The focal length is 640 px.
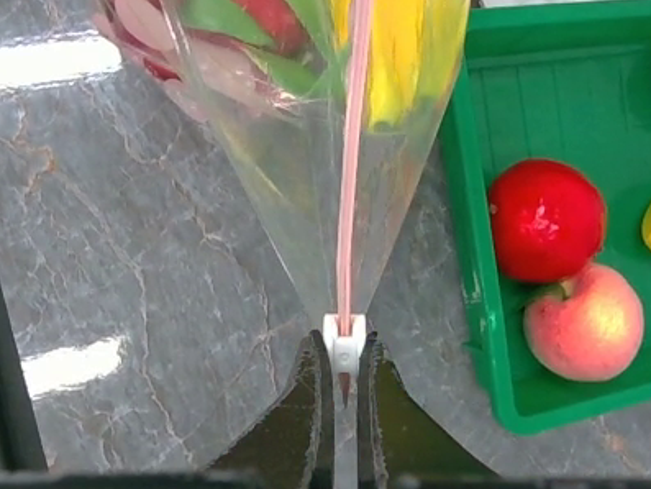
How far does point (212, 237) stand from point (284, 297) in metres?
0.06

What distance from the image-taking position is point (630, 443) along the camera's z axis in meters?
0.46

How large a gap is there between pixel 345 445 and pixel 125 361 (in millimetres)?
319

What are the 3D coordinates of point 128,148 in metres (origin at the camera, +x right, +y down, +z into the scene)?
(-0.113, -0.055, 0.379)

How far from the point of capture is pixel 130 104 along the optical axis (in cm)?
37.9

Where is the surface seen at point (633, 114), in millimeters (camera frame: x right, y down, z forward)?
(220, -93, 448)

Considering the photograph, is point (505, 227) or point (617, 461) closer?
point (505, 227)

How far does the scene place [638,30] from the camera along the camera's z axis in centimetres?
41.2

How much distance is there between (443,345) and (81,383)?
225 mm

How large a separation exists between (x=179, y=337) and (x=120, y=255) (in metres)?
0.06

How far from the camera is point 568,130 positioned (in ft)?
1.43

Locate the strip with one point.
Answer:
(359, 86)

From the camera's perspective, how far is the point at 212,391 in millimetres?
390

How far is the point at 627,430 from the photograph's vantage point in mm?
455

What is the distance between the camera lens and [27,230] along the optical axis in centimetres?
36.7

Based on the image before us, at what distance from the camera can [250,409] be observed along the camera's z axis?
1.296 ft

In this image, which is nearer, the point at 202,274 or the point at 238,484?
the point at 238,484
